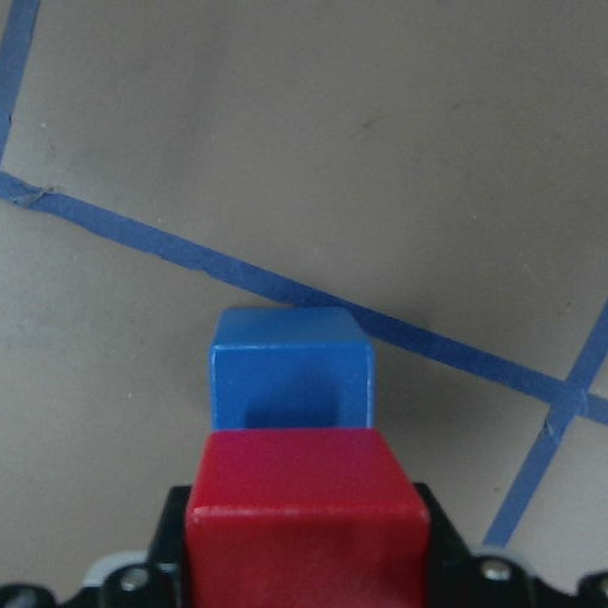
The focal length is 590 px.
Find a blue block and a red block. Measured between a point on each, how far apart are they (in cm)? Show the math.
Blue block: at (289, 370), depth ≈ 17.4 cm
Red block: at (308, 508), depth ≈ 12.6 cm
Offset in the image plane ≈ 2.4 cm
Depth offset = 17.4 - 12.6 = 4.8 cm
Straight-line distance = √(offset in the image plane² + depth offset²) = √(2.4² + 4.8²) = 5.4 cm
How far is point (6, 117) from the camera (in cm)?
20.8
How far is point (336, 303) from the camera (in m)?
0.220
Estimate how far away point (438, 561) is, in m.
0.121
